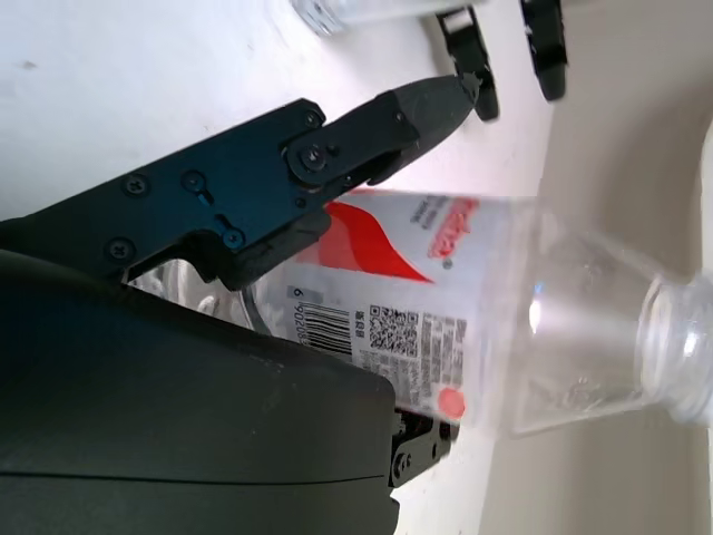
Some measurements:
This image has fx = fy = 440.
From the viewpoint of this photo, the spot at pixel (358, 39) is 9 inches away.
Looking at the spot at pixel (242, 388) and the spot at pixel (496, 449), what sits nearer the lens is the spot at pixel (242, 388).
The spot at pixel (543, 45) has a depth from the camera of 11 inches.
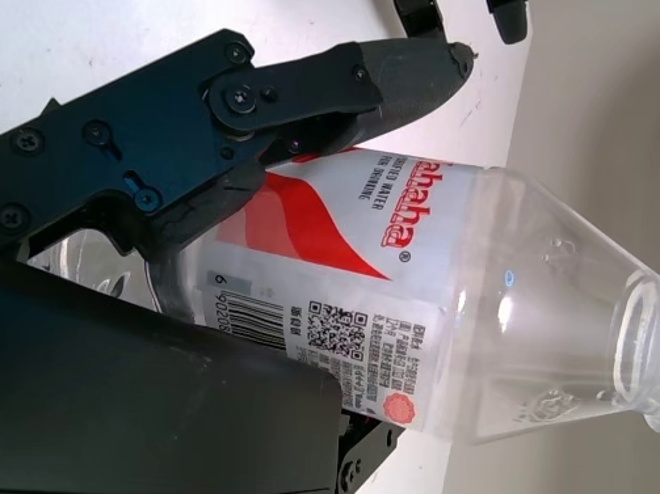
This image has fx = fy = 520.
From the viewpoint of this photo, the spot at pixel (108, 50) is 6 inches away.
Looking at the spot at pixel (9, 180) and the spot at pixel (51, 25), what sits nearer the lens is the spot at pixel (9, 180).
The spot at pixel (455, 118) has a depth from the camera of 20 inches.
